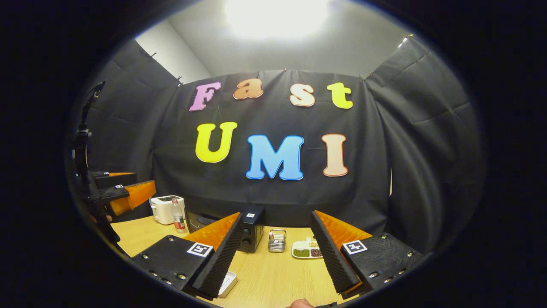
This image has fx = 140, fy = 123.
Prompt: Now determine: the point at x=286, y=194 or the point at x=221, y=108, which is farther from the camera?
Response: point at x=221, y=108

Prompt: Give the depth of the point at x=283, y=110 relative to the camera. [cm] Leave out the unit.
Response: 85.8

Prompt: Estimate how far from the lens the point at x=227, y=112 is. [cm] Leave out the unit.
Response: 89.8

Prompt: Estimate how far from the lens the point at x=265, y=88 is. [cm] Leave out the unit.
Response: 91.0

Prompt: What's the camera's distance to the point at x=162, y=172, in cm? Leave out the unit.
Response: 83.4

